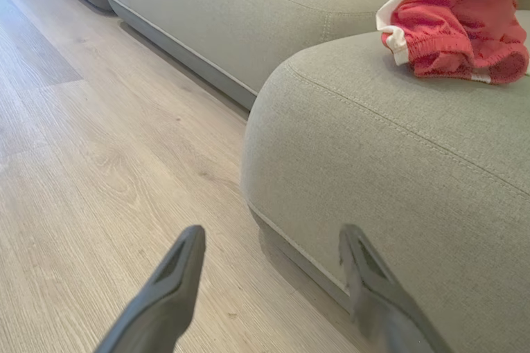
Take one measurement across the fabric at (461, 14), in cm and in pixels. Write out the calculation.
Physical size: about 14.1 cm
Edge pixels: (380, 8), (516, 19)
Size in the image = sqrt((516 - 380)^2 + (19 - 8)^2) = 136 px
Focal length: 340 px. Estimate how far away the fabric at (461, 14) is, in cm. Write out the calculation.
Depth = focal length * physical size / size in the image = 340 * 14.1 / 136 = 35.2 cm
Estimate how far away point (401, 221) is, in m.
0.34
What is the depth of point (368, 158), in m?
0.35
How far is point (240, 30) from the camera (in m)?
0.82
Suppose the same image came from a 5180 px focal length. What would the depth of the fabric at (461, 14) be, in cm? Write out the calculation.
Depth = focal length * physical size / size in the image = 5180 * 14.1 / 136 = 537.0 cm
